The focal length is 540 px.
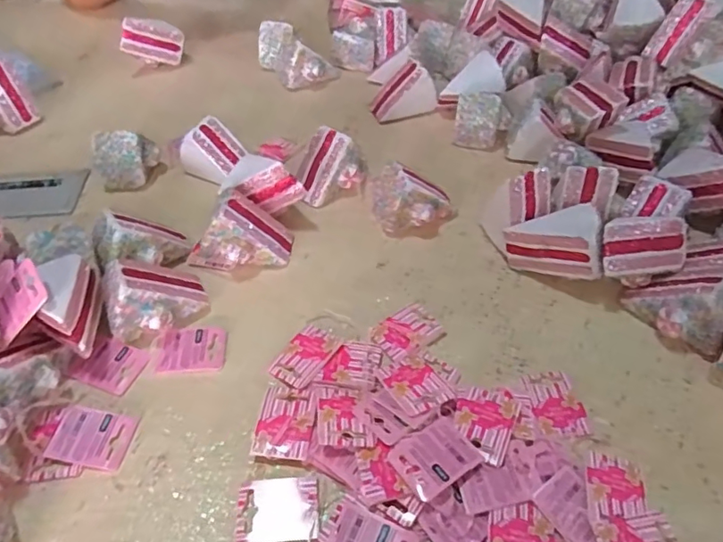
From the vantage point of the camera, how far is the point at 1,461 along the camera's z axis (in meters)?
0.402

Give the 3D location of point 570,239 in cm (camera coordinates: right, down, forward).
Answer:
(19.6, -3.0, 50.1)

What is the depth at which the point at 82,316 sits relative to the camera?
1.531ft

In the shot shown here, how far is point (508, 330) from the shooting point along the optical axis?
1.700 feet

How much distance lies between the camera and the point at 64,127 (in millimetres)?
783

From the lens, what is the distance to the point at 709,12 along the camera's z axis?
0.718 meters

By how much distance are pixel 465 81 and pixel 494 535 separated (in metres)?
0.587

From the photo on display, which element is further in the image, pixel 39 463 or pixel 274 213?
pixel 274 213

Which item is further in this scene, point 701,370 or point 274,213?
point 274,213

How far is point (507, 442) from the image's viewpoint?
42.2 cm

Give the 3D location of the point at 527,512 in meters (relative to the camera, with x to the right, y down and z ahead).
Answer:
(0.121, 0.177, 0.391)

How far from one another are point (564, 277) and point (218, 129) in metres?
0.442

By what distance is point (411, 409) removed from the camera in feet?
1.421

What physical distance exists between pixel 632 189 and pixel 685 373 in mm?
201

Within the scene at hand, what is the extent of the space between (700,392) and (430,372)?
0.242m

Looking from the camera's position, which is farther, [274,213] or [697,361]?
[274,213]

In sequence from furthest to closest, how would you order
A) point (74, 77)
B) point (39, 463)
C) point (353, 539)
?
1. point (74, 77)
2. point (39, 463)
3. point (353, 539)

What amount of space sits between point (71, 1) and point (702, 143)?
1.131 meters

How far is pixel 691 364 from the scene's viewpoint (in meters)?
0.495

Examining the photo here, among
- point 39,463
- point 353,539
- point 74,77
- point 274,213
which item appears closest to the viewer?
point 353,539

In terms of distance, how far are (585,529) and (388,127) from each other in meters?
0.550

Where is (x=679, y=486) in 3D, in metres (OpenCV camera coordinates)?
(0.249, 0.169, 0.419)

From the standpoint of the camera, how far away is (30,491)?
0.421 metres
